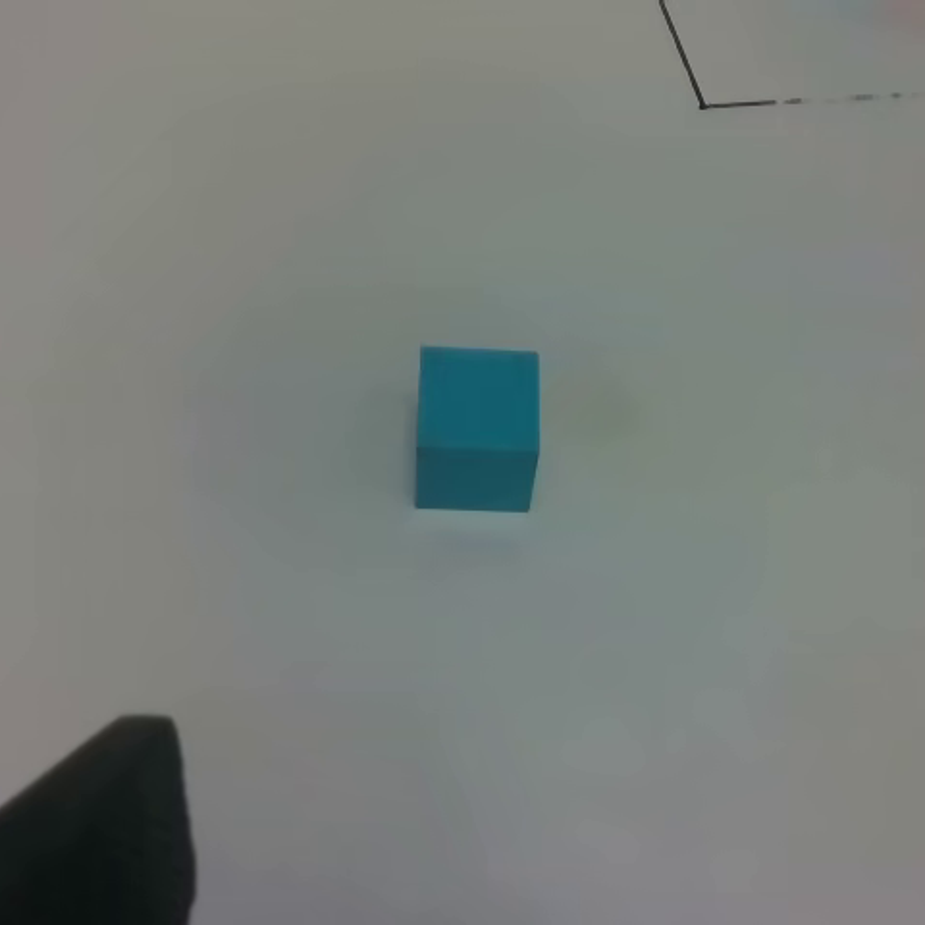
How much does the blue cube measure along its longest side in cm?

approximately 5.4 cm

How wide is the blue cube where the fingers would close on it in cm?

approximately 3.8 cm

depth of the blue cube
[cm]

approximately 36.3 cm

